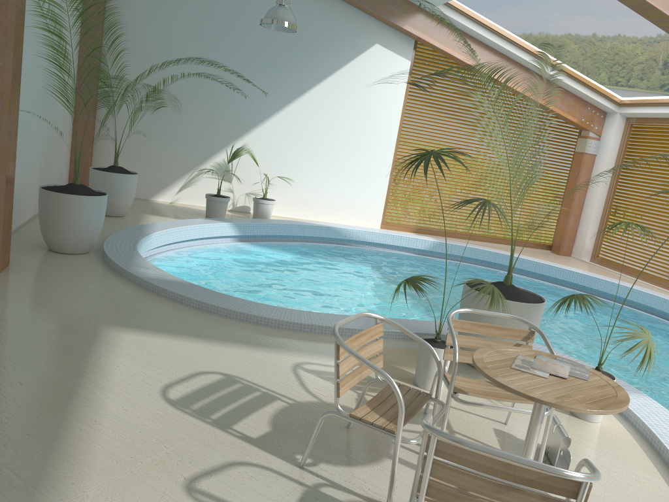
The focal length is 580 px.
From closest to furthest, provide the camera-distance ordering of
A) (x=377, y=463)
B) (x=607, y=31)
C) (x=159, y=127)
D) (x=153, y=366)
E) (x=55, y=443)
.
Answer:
(x=55, y=443) < (x=377, y=463) < (x=153, y=366) < (x=159, y=127) < (x=607, y=31)

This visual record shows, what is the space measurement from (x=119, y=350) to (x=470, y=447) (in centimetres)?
276

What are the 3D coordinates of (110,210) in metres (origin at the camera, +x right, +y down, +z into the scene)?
(-3.19, -0.57, 8.25)

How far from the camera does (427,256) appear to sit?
1097 cm

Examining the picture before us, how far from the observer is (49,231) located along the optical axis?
586 centimetres

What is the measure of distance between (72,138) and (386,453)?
27.3 feet

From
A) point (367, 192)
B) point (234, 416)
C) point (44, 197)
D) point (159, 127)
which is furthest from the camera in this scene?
point (367, 192)

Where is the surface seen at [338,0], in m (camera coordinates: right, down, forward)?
(0.06, -4.47, 10.36)

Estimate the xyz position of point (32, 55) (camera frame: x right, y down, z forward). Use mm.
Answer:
(-3379, -2181, 6478)

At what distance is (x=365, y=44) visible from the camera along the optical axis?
1066 centimetres

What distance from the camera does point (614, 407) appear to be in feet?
7.99

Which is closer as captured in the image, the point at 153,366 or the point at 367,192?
the point at 153,366

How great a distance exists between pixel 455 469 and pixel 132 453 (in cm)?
159

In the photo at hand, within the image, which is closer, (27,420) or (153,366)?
(27,420)

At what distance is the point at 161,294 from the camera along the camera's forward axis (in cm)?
518

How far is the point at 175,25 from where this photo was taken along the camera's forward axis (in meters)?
9.78

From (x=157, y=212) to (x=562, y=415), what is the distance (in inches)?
278

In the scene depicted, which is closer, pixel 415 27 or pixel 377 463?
pixel 377 463

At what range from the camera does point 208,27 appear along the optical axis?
9920 millimetres

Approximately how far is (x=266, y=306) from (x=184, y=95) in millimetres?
6225

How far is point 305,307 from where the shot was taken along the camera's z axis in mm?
6461

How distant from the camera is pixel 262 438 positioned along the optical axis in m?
3.11

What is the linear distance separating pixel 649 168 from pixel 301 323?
30.8 ft
